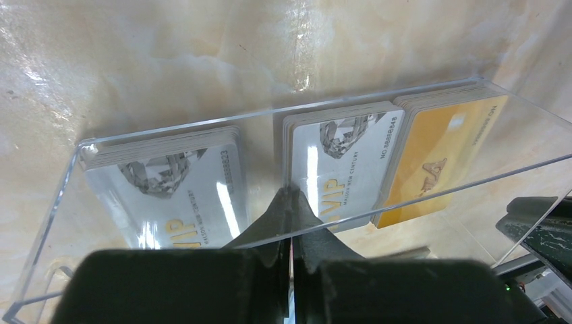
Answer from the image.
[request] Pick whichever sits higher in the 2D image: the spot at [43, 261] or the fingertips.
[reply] The fingertips are higher in the 2D image.
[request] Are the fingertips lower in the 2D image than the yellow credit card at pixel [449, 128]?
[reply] Yes.
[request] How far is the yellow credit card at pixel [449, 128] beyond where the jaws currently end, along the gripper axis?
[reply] Looks like 2.4 cm.
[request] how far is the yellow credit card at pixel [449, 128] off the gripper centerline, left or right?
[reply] For the yellow credit card at pixel [449, 128]: 7.9 cm to the right.
